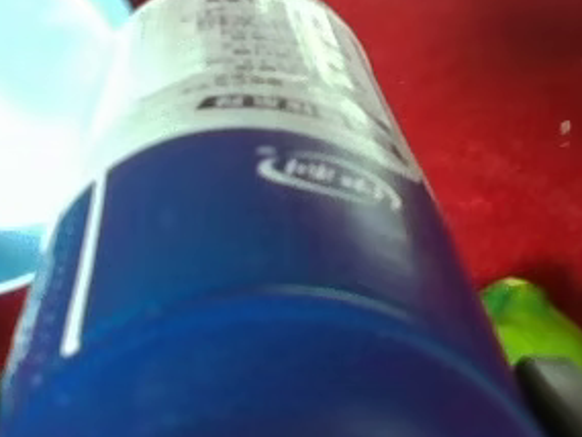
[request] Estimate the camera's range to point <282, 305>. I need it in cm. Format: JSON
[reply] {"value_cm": 8.8}
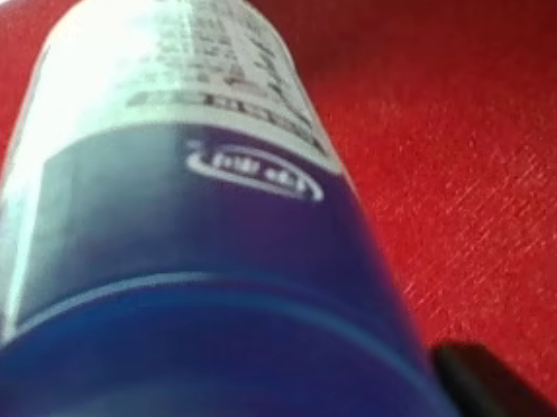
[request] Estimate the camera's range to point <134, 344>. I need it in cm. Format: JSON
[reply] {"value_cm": 8.2}
